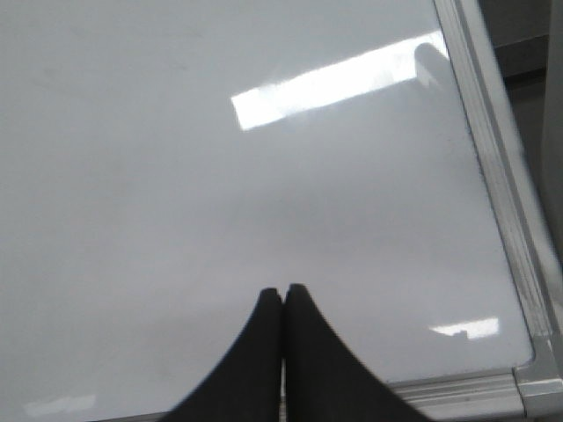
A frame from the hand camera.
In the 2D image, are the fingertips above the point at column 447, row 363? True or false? True.
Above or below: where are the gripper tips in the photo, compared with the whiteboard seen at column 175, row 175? Below.
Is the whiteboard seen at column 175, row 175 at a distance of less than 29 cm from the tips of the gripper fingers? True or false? True.
